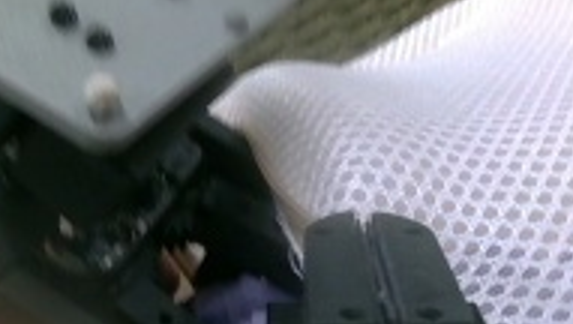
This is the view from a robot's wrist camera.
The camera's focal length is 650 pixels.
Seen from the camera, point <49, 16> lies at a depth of 10.6 centimetres.
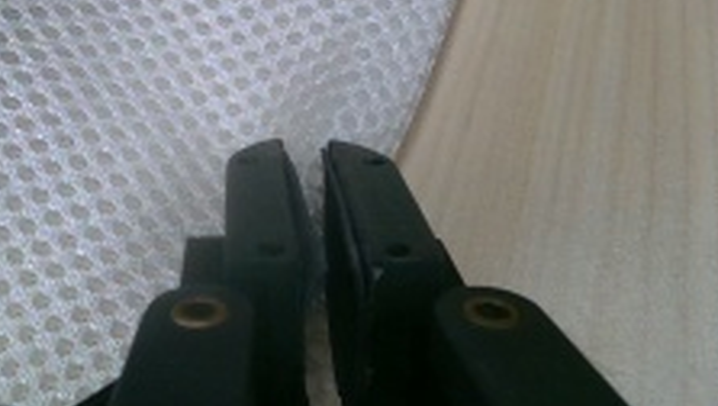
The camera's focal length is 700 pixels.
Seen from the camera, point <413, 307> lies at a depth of 7.8 centimetres.
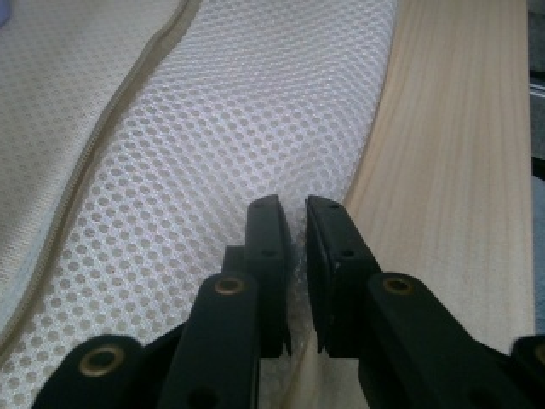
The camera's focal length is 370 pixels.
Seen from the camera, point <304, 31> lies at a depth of 16.4 centimetres.
